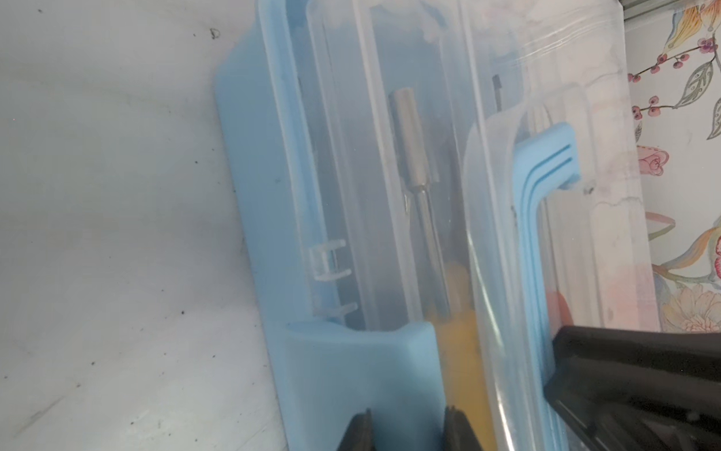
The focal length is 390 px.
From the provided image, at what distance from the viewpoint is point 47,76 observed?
0.146 meters

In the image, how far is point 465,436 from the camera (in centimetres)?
8.1

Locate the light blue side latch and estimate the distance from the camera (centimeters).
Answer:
(358, 352), 9.7 centimeters

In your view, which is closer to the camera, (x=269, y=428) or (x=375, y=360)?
(x=375, y=360)

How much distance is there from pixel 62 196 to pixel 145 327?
0.051 meters

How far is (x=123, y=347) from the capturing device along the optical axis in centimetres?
15.6

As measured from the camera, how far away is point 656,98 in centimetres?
59.7

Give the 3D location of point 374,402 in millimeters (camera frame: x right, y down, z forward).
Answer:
(4, 39, 94)

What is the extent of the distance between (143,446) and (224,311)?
5.2 centimetres

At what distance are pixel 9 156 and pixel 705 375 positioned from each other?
0.222m

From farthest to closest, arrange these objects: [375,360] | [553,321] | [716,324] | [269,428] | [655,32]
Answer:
[655,32], [716,324], [269,428], [553,321], [375,360]

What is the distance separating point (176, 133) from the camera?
0.169 meters

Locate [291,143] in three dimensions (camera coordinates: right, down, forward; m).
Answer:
(-0.020, -0.023, 0.119)

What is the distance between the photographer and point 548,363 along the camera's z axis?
0.113 m

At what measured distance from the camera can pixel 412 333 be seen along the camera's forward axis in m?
0.093

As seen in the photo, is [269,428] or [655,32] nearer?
[269,428]

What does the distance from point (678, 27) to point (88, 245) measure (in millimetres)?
819

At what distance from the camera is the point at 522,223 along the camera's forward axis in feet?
0.349
